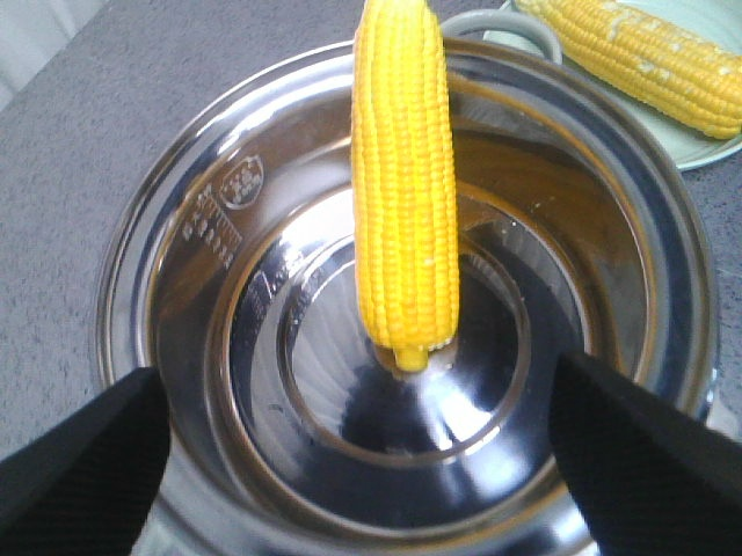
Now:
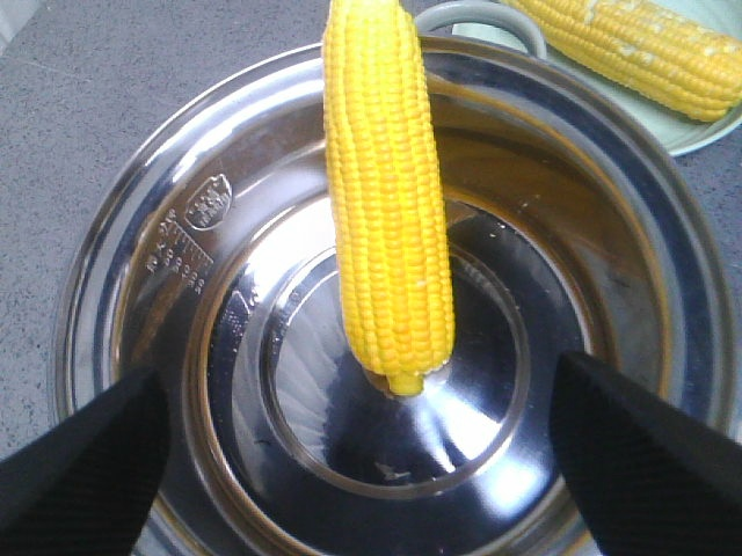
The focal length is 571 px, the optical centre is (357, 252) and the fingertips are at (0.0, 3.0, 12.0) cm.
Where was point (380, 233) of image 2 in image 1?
[395, 212]
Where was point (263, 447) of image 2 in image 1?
[276, 413]
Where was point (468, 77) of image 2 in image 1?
[488, 77]
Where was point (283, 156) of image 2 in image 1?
[313, 145]
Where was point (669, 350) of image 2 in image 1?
[653, 329]
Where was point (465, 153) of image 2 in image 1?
[483, 153]
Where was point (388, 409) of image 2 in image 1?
[394, 383]
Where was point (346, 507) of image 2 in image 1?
[348, 472]
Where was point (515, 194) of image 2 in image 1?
[528, 194]
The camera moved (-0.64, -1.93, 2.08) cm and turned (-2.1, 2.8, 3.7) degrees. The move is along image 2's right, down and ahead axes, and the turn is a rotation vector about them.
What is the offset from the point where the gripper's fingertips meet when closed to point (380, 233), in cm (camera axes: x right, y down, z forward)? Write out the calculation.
Match in image 1: (395, 212)
Lens distortion: small
Corrected for the turn = (395, 212) rotated by (2.1, -2.8, -3.7) degrees = (364, 190)
Disparity in y = 190 - 233 = -43 px
Pixels from centre = 190 - 252 = -62 px
Depth = (focal length * move down - pixels from centre * move ahead) / disparity = (571 * (-1.93) - (-62) * 2.08) / (-43) = (-1102.03 - (-128.96)) / (-43) = -973.07 / (-43) = 22.6 cm
Right of the camera = (x - centre x) * depth / focal length = (380 - 357) * 22.6 / 571 = 0.9 cm
Down from the camera = (y - centre y) * depth / focal length = (233 - 252) * 22.6 / 571 = -0.8 cm
From the fingertips = (right, down, depth) - fingertips = (0.9, -0.8, 22.6) - (0.0, 3.0, 12.0) = (0.9, -3.8, 10.6) cm
Between the fingers? no
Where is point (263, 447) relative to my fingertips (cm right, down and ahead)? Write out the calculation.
Match in image 1: (276, 413)
Lens distortion: small
Corrected for the turn = (276, 413) rotated by (2.1, -2.8, -3.7) degrees = (258, 398)
Disparity in y = 398 - 447 = -49 px
Pixels from centre = 398 - 252 = 146 px
Depth = (focal length * move down - pixels from centre * move ahead) / disparity = (571 * (-1.93) - 146 * 2.08) / (-49) = (-1102.03 - 303.68) / (-49) = -1405.71 / (-49) = 28.7 cm
Right of the camera = (x - centre x) * depth / focal length = (263 - 357) * 28.7 / 571 = -4.7 cm
Down from the camera = (y - centre y) * depth / focal length = (447 - 252) * 28.7 / 571 = 9.8 cm
From the fingertips = (right, down, depth) - fingertips = (-4.7, 9.8, 28.7) - (0.0, 3.0, 12.0) = (-4.7, 6.8, 16.7) cm
Between the fingers? no
